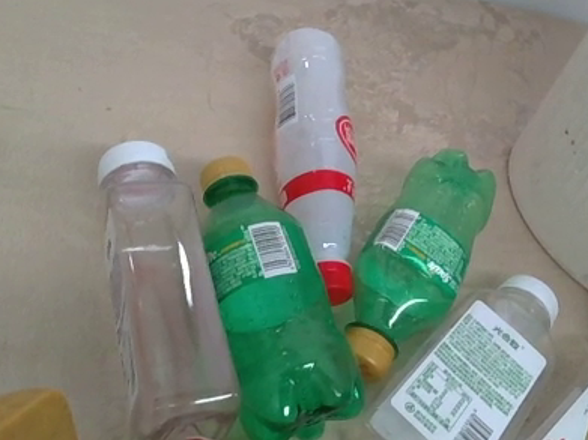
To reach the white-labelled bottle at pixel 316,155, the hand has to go left.
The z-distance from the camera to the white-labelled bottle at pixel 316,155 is 36.8 centimetres.
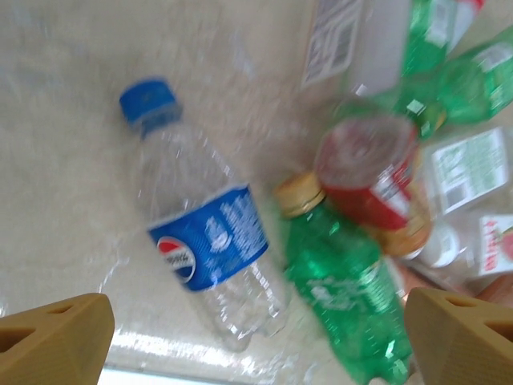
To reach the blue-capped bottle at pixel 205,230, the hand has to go left.
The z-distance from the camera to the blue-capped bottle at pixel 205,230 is 16.2 centimetres.
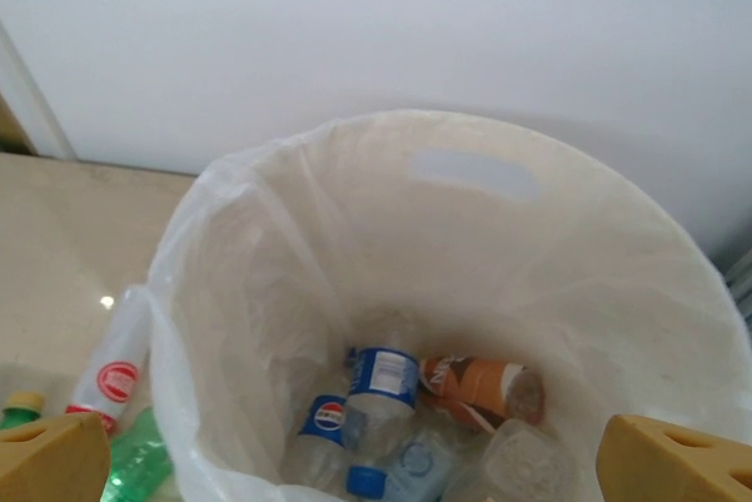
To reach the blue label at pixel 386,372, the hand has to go right.
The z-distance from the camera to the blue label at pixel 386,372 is 41.0 centimetres.
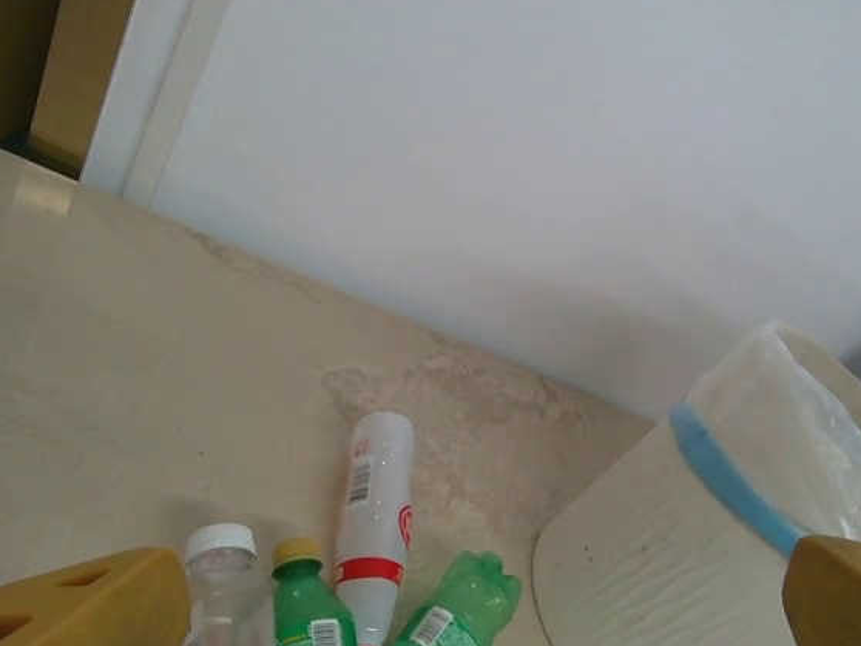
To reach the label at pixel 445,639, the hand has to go left.
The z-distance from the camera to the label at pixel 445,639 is 40.1 centimetres.
